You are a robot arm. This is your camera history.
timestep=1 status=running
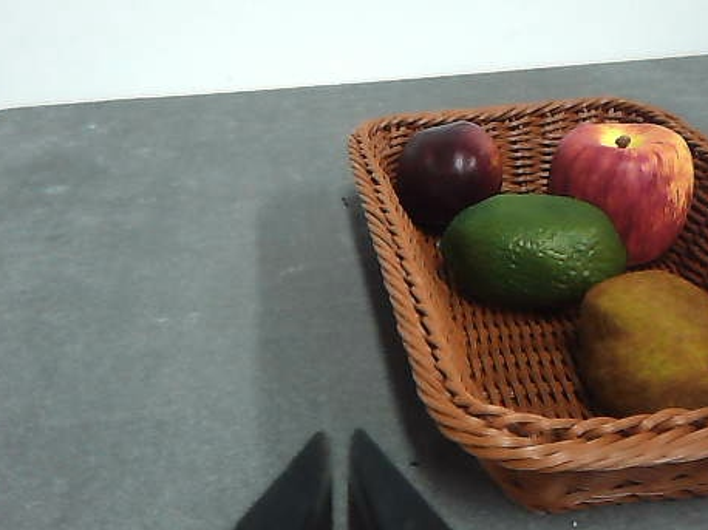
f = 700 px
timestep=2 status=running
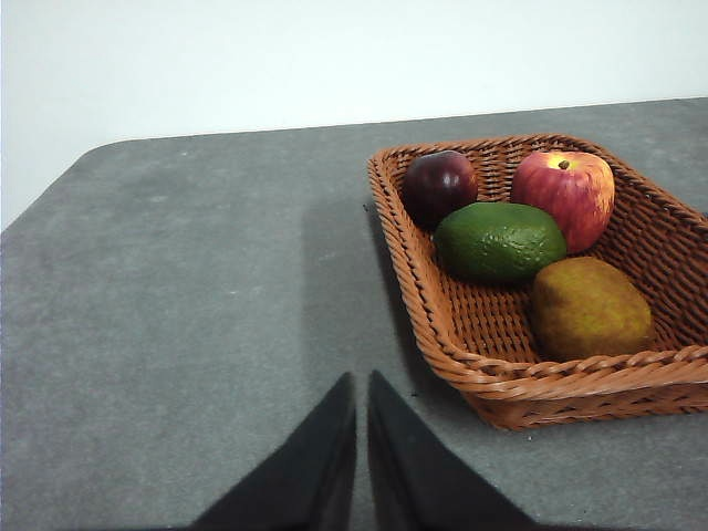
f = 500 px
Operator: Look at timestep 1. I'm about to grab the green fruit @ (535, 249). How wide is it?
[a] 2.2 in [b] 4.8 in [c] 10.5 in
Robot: [a] 2.2 in
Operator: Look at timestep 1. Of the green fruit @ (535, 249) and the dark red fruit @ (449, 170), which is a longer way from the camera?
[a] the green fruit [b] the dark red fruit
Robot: [b] the dark red fruit
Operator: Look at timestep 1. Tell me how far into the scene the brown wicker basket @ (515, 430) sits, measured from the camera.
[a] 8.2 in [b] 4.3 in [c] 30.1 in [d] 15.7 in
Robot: [a] 8.2 in
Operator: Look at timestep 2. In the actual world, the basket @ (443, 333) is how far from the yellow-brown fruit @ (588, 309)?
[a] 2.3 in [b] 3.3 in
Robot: [b] 3.3 in
